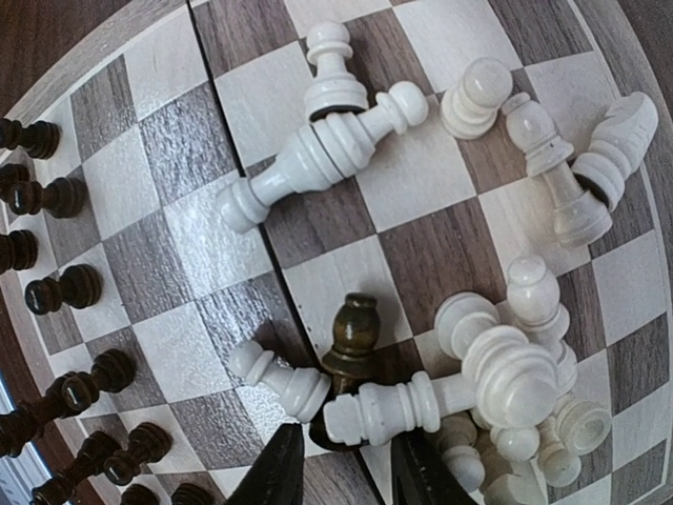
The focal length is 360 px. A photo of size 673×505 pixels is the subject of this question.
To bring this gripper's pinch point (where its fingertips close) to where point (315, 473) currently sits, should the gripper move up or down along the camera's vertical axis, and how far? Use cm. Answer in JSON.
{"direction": "down", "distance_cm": 2.1}

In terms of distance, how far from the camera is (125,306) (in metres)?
0.11

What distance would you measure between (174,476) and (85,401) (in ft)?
0.17

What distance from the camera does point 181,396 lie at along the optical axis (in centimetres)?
10.7

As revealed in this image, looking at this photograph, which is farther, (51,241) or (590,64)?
(51,241)

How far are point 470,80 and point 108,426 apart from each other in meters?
0.17

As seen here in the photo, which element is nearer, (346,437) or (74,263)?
(346,437)

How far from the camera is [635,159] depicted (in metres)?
0.07

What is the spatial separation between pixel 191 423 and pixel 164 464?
0.03 metres

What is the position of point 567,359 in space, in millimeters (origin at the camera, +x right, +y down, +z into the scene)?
(59, 29, 78)

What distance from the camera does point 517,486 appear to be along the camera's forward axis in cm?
6.7

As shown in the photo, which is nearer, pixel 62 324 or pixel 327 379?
pixel 327 379

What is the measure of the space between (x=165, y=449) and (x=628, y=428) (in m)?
0.17

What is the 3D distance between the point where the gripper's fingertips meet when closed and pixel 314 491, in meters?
0.04

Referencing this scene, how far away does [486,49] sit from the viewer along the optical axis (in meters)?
0.09

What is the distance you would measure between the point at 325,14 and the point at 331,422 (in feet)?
0.37

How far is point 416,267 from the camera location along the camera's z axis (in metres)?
0.10

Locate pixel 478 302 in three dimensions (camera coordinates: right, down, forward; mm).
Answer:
(35, 13, 86)

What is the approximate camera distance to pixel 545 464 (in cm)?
7.3

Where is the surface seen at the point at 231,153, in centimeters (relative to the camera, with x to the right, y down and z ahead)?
(-3.1, -2.8, 9.7)

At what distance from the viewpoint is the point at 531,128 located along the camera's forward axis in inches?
3.04

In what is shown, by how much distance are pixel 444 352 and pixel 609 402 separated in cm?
6.9

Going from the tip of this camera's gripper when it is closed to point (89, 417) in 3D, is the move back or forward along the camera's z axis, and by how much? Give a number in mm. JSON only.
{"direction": "forward", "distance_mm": 23}

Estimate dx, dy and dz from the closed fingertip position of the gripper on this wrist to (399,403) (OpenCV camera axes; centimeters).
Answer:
(1.2, -1.9, -1.5)

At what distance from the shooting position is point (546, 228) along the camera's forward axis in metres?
0.09
